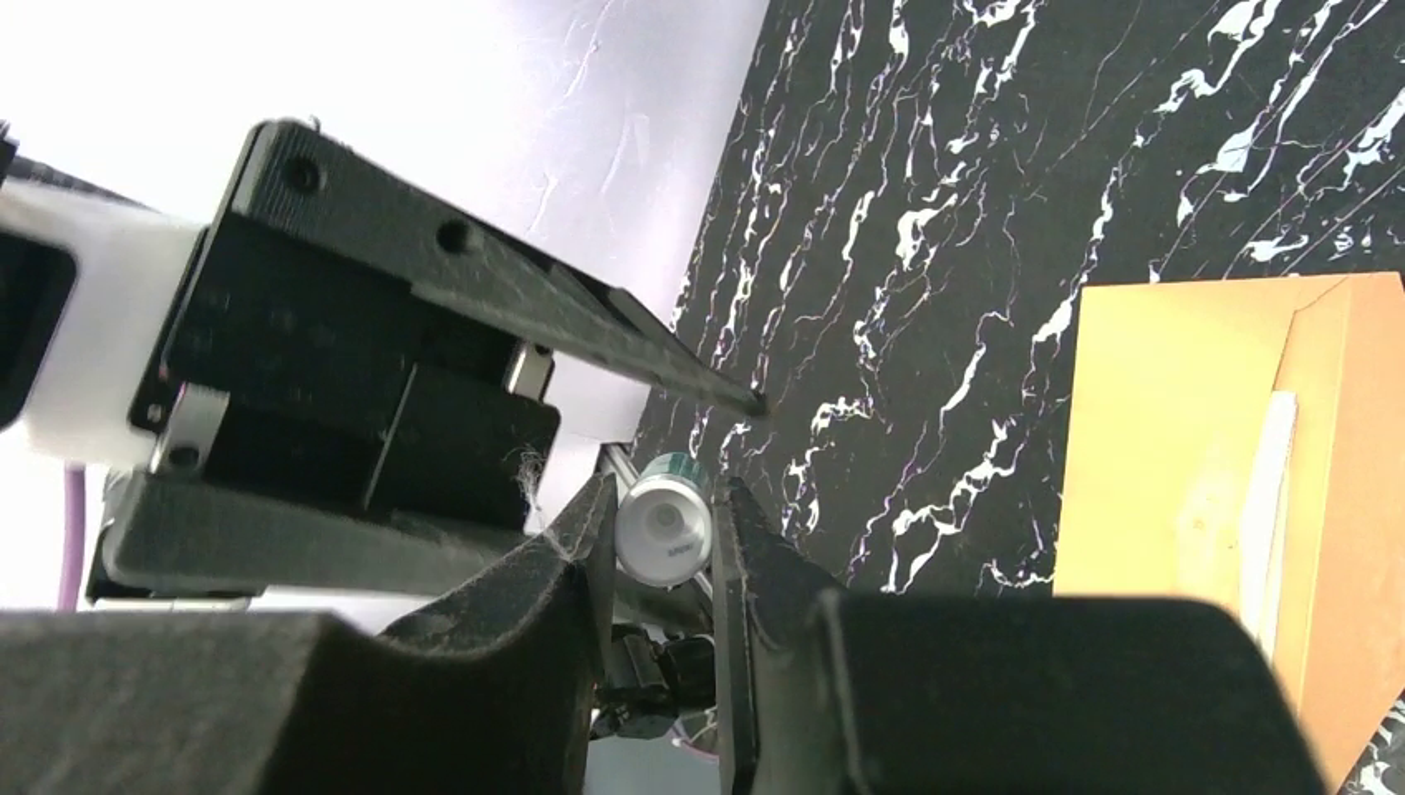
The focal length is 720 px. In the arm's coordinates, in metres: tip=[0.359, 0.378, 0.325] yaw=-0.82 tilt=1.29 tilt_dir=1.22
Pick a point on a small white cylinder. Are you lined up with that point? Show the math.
Small white cylinder: at (665, 509)
Going straight down, the gripper lands at: (1265, 497)
Gap right in the picture: about 0.010 m, after correcting for the viewing angle (in raw pixels, the point is left of the landing spot)
Gap up in the picture: about -0.004 m
Picture right, in the arm's axes = (cos(yaw), sin(yaw)) = (cos(-0.82), sin(-0.82)) = (0.682, -0.731)
Picture up, in the arm's axes = (-sin(yaw), cos(yaw)) = (0.731, 0.682)
Move = gap right * picture right + gap up * picture up = 0.010 * (0.682, -0.731) + (-0.004) * (0.731, 0.682) = (0.004, -0.010) m
Target = tip + move = (0.359, 0.378) + (0.004, -0.010) = (0.363, 0.368) m
Length of the move = sqrt(0.004^2 + (-0.010)^2) = 0.011 m
Lined up (within 0.02 m)? 0.011 < 0.02, so yes
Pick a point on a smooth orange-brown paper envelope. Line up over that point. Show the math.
Smooth orange-brown paper envelope: at (1192, 348)
Going straight down, the gripper lands at: (1265, 497)
Gap right in the picture: about -0.021 m
Gap up in the picture: about 0.070 m
Picture right, in the arm's axes = (cos(yaw), sin(yaw)) = (cos(-0.82), sin(-0.82)) = (0.682, -0.731)
Picture up, in the arm's axes = (-sin(yaw), cos(yaw)) = (0.731, 0.682)
Move = gap right * picture right + gap up * picture up = -0.021 * (0.682, -0.731) + 0.070 * (0.731, 0.682) = (0.037, 0.063) m
Target = tip + move = (0.359, 0.378) + (0.037, 0.063) = (0.396, 0.441) m
Length of the move = sqrt(0.037^2 + 0.063^2) = 0.073 m
Lined up to begin with (within 0.02 m)? 0.073 >= 0.02, so no
